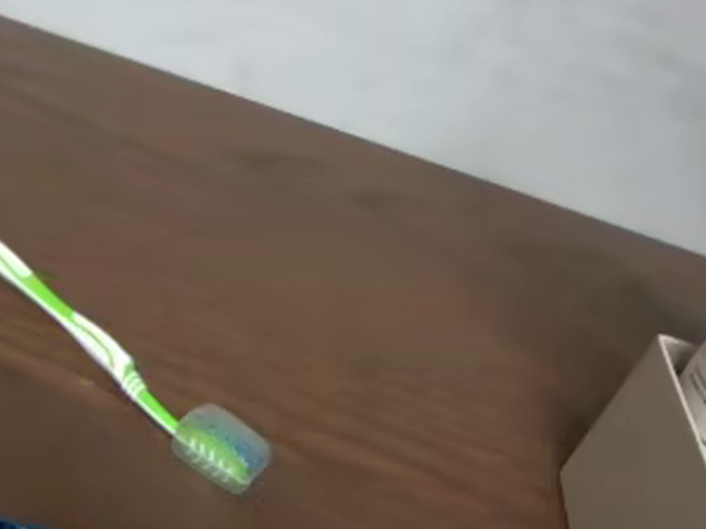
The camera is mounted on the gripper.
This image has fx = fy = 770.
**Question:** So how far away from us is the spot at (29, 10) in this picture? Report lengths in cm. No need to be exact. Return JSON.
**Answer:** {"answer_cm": 57}

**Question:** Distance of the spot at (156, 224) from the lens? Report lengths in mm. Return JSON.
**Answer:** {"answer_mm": 419}

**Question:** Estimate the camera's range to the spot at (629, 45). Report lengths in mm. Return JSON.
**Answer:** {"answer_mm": 561}

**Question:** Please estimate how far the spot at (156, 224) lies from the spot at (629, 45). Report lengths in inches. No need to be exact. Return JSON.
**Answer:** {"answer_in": 15}

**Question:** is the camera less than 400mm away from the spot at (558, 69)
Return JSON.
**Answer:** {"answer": false}

